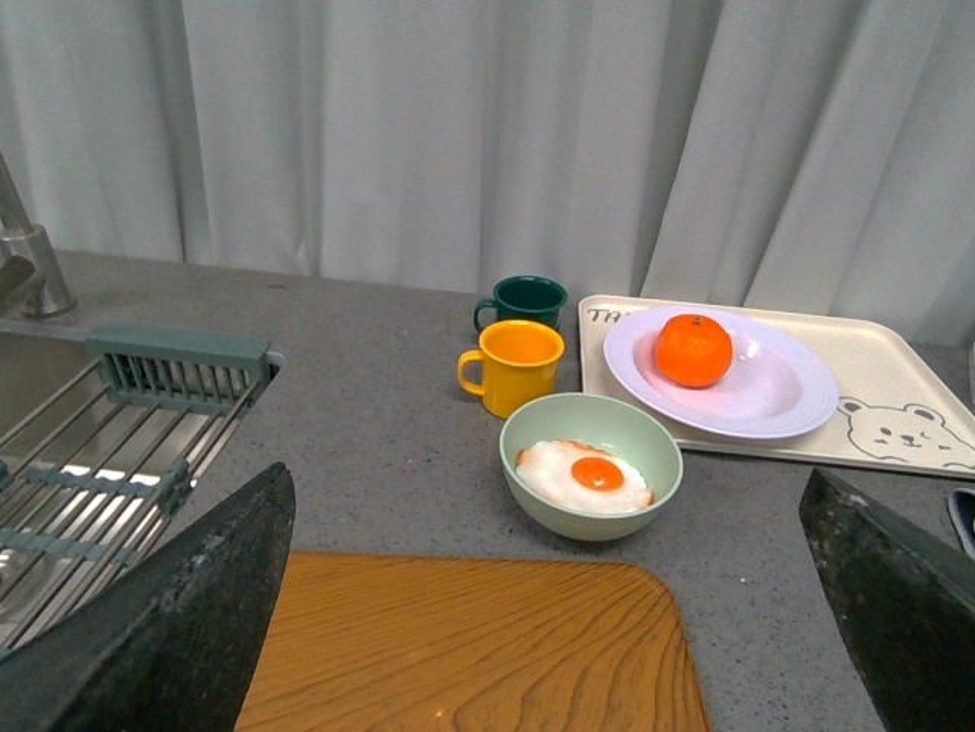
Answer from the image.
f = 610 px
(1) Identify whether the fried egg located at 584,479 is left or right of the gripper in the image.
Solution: The answer is right.
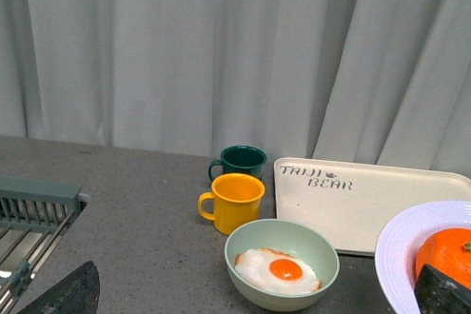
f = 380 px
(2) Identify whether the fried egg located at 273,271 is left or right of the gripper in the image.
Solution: The answer is right.
